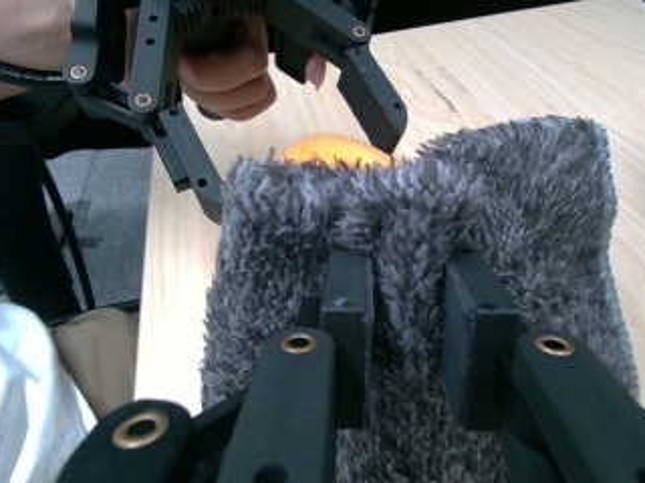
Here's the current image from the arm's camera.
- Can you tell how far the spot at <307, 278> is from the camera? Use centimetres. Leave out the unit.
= 9.3
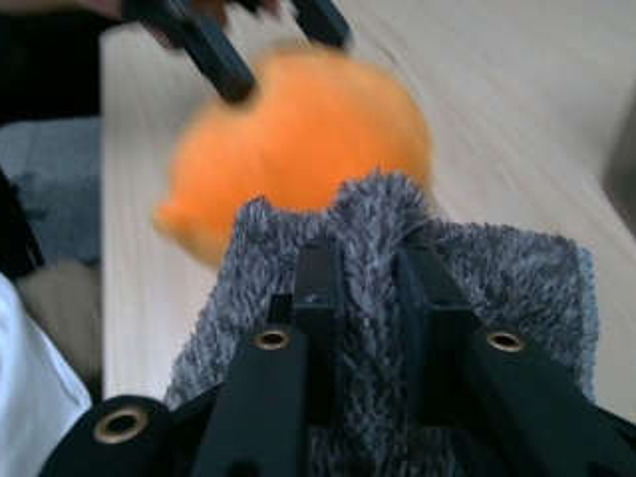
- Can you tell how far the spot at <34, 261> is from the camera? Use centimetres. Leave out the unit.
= 51.6
